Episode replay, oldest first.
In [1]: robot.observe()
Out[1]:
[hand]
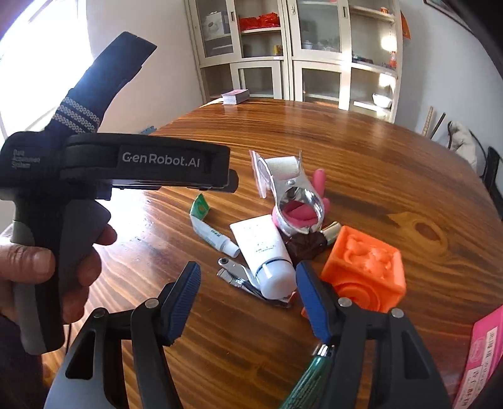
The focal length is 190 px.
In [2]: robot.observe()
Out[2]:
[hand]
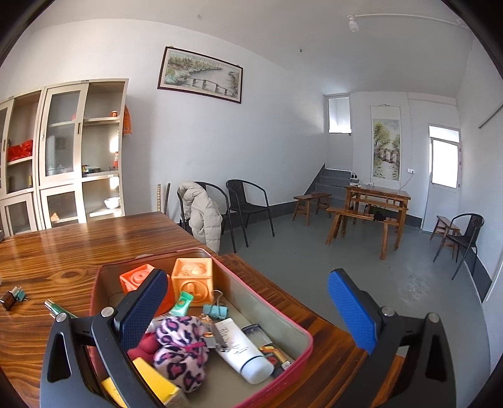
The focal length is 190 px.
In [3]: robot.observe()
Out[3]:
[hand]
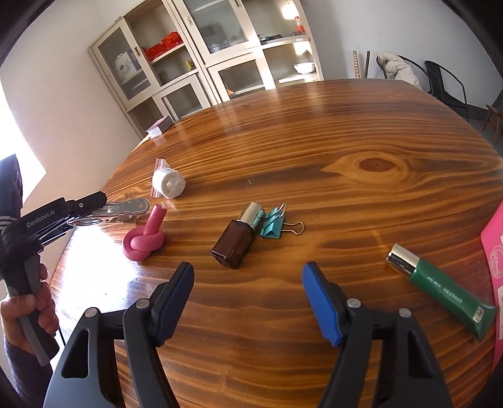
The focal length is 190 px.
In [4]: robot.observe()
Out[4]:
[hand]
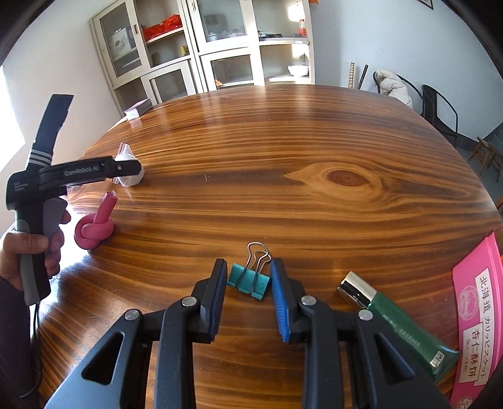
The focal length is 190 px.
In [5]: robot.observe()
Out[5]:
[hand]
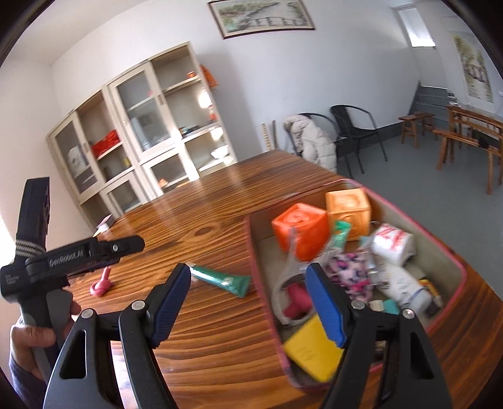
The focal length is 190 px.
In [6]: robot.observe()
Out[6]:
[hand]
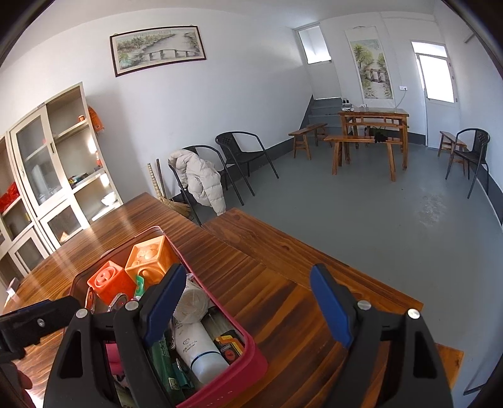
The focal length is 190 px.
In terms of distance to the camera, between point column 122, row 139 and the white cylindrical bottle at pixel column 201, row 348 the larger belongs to point column 122, row 139.
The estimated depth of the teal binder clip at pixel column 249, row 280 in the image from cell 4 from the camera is 12.2 cm.
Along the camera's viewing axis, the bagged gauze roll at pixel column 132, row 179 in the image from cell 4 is 21.4 cm out.
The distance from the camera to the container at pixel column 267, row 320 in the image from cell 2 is 18.9 cm.
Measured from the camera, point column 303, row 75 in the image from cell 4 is 115.5 cm away.
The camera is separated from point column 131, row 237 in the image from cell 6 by 40.1 cm.
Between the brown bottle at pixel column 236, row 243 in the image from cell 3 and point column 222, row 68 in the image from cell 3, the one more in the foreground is the brown bottle at pixel column 236, row 243 in the image from cell 3.
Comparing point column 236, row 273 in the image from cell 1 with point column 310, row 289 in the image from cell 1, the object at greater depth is point column 236, row 273 in the image from cell 1.
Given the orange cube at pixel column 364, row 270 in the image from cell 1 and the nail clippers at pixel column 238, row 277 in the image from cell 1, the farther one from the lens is the nail clippers.
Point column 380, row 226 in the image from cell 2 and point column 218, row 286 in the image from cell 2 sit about 364.6 cm from each other.
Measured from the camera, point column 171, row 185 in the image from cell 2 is 205.2 cm away.
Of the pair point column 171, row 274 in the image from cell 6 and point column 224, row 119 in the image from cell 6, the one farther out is point column 224, row 119 in the image from cell 6.
